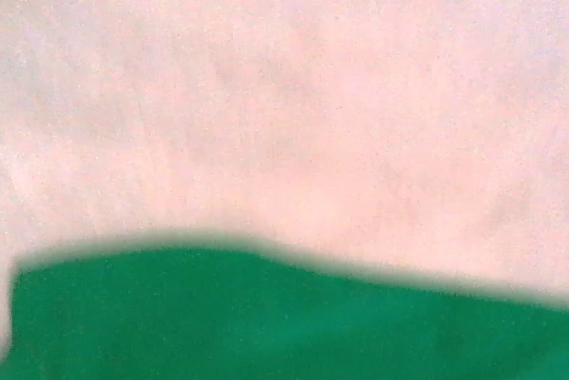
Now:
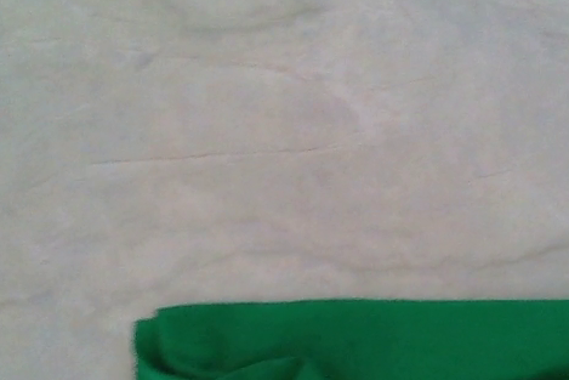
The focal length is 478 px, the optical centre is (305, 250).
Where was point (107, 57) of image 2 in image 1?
out of view
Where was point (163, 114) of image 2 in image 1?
out of view
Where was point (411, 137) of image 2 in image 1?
[71, 191]
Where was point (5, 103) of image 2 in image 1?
out of view
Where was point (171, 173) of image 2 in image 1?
out of view
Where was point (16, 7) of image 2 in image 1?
out of view
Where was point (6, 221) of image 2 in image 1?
out of view
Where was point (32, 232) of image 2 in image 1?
out of view
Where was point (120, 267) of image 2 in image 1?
out of view
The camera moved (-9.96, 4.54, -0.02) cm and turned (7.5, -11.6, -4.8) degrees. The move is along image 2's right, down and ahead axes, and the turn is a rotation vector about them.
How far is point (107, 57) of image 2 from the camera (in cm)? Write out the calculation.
In image 1: out of view, so can't triangulate
Depth ≈ 21.5 cm
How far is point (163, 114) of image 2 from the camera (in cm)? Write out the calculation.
In image 1: out of view, so can't triangulate
Depth ≈ 21.1 cm
